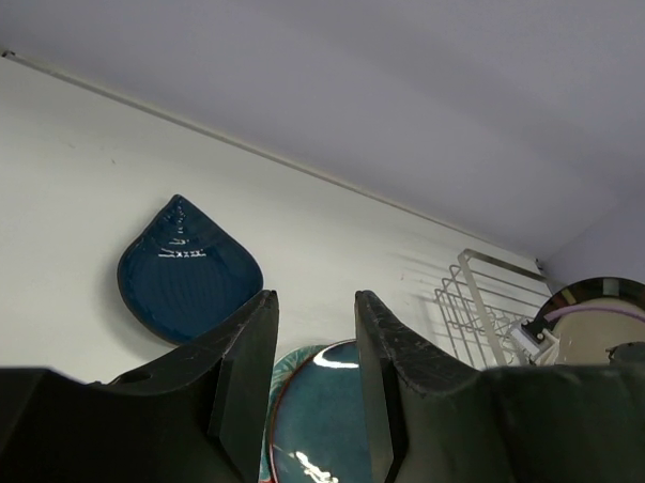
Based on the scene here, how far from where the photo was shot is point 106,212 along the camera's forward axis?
49.2 centimetres

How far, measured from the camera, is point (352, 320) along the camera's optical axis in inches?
22.47

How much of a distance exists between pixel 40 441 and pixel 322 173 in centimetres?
79.7

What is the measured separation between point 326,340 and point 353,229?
0.251 meters

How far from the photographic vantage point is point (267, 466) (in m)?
0.357

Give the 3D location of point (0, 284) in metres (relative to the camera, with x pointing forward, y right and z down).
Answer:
(0.381, -0.292, 0.039)

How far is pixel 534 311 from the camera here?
0.842 meters

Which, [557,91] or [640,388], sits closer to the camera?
[640,388]

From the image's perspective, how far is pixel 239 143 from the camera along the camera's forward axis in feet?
2.432

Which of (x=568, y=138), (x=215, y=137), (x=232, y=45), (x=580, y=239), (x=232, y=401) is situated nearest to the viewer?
(x=232, y=401)

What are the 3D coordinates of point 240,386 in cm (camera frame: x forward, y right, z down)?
(9.0, -1.8, 3.1)

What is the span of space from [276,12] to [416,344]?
2.086ft

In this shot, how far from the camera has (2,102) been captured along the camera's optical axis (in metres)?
0.528

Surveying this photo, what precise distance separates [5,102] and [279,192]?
374 mm

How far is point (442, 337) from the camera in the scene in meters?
0.643

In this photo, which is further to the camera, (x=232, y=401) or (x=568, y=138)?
(x=568, y=138)

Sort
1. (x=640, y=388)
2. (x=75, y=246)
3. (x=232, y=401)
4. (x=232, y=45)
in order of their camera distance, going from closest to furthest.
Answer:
1. (x=640, y=388)
2. (x=232, y=401)
3. (x=75, y=246)
4. (x=232, y=45)

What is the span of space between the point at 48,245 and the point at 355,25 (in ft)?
1.668

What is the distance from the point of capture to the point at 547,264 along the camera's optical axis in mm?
1048

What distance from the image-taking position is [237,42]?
64.0 cm

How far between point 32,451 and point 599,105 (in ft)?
3.044

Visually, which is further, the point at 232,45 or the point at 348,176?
the point at 348,176

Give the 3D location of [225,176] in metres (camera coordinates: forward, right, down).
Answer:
(0.645, -0.149, -0.099)
